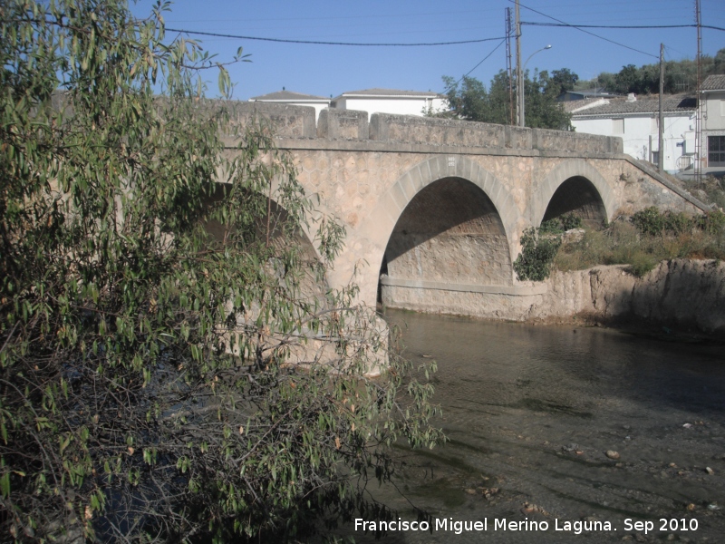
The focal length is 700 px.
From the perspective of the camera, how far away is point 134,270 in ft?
12.7

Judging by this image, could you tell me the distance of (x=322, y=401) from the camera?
4.38m

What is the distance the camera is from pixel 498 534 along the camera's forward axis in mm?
5738

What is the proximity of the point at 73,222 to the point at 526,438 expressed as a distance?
225 inches

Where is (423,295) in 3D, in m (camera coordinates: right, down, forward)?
(1.32, 0.50, 15.13)

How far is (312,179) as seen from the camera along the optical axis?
8906 mm

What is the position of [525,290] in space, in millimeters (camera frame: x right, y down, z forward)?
(3222, 368, 13883)

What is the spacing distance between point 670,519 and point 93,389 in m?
4.83

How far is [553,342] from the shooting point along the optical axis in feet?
41.2

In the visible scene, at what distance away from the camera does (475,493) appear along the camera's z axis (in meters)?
6.51

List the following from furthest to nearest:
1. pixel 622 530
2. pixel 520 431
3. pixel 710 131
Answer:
pixel 710 131 > pixel 520 431 > pixel 622 530

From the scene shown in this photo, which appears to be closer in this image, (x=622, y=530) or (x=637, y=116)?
(x=622, y=530)

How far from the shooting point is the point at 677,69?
148ft

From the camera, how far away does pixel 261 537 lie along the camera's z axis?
4473 millimetres

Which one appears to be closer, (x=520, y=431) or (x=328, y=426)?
(x=328, y=426)

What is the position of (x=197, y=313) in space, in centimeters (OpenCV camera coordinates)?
(-97, 24, 411)

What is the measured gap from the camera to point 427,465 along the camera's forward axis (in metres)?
7.18

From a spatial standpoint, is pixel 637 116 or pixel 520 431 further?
pixel 637 116

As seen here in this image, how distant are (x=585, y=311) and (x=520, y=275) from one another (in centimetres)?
152

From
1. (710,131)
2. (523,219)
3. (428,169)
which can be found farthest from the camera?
(710,131)

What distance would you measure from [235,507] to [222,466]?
31cm

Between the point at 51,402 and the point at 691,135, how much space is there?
111 ft

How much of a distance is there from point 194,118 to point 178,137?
48 cm
